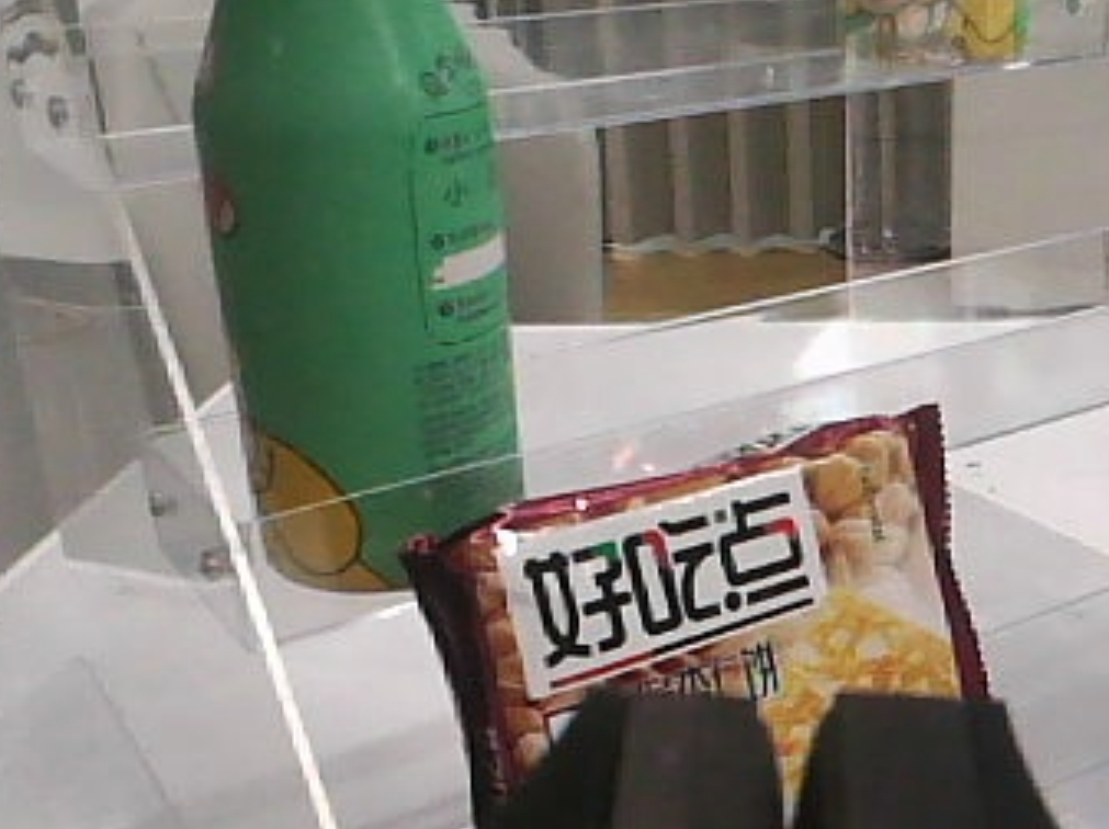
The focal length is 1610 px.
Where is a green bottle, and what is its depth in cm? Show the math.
Location: (343, 129)
Edge pixels: (204, 171), (488, 132)
Apparent size = sqrt((488 - 204)^2 + (171 - 132)^2) = 287 px
True size: about 6.2 cm
Depth = focal length * true size / apparent size = 1610 * 6.2 / 287 = 34.8 cm
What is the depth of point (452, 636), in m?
0.347
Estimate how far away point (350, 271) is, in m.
0.355
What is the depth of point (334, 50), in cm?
34.4
